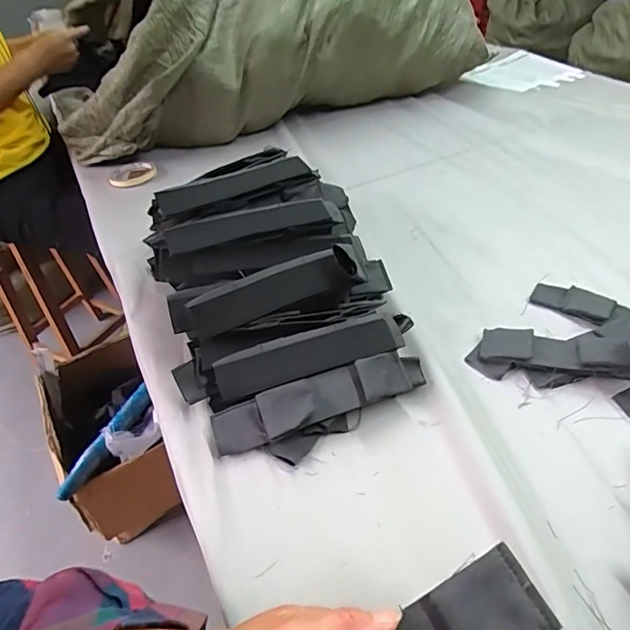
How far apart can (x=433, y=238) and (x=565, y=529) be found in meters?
0.424

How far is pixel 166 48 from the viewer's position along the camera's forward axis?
832 millimetres

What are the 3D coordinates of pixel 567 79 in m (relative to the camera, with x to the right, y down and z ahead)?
(0.634, -0.591, 1.172)

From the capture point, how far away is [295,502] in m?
0.415

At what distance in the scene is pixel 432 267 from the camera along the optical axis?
24.99 inches

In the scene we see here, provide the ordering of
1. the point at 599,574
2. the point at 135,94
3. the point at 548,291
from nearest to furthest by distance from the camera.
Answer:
the point at 599,574 → the point at 548,291 → the point at 135,94

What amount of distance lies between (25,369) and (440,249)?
5.124ft

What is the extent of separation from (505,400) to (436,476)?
0.387 feet

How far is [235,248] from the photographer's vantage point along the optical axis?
20.38 inches

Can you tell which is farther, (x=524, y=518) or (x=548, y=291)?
(x=548, y=291)

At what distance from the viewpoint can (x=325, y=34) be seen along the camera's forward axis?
0.945 metres

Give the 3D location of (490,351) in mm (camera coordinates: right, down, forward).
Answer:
(191, 40, 510)

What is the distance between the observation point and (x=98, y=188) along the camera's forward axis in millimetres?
910

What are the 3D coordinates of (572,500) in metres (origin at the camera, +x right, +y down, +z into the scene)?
(0.220, 0.159, 0.400)

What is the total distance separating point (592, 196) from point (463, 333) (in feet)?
1.336

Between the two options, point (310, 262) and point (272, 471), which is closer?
point (272, 471)

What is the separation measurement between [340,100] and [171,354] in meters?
0.804

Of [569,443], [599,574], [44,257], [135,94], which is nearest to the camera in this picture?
[599,574]

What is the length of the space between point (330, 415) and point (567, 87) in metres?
1.122

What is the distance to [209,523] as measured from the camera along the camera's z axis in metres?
0.416

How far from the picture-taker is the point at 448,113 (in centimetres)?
101.2

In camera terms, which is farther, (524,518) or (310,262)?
(310,262)

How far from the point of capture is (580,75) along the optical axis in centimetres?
118.8
